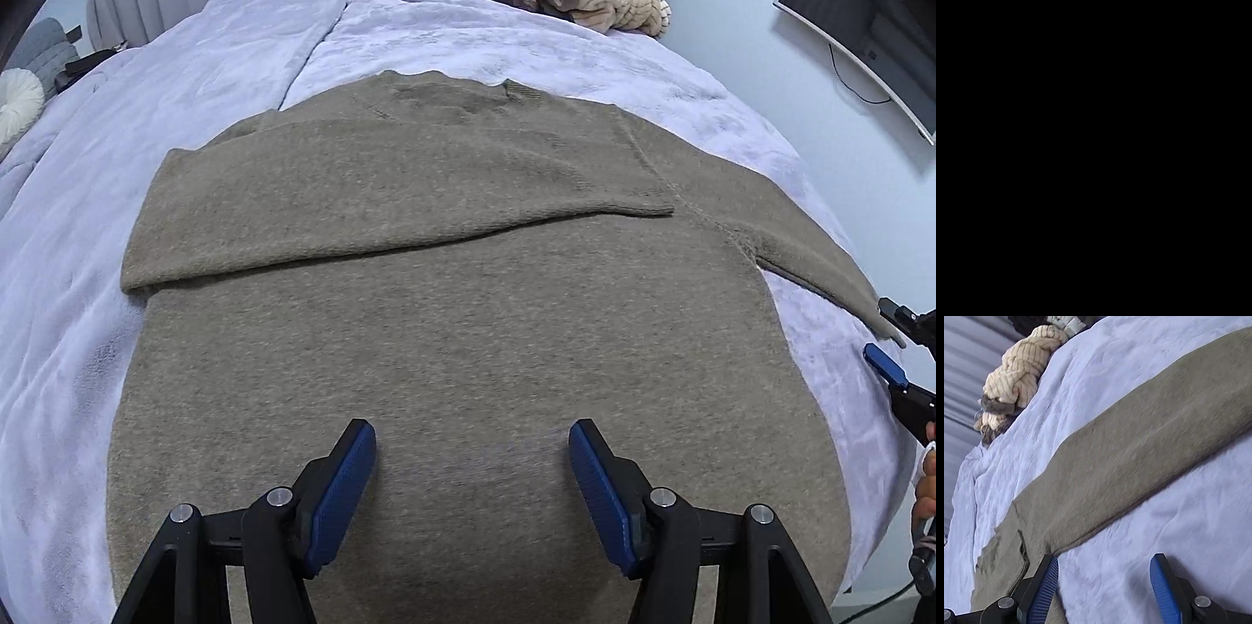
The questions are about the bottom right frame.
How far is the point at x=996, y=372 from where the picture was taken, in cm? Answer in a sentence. The distance between the lens and the point at x=996, y=372 is 62.3 cm.
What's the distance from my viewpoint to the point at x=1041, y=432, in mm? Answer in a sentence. The depth of the point at x=1041, y=432 is 400 mm.
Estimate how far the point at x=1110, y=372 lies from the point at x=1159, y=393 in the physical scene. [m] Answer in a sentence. The 3D distance between the point at x=1159, y=393 and the point at x=1110, y=372 comes to 0.098 m.
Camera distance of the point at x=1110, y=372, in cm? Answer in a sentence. The point at x=1110, y=372 is at a depth of 25.3 cm.
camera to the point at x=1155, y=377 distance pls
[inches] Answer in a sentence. The point at x=1155, y=377 appears at a camera distance of 7.6 in.
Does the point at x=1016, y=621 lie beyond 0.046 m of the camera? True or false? true
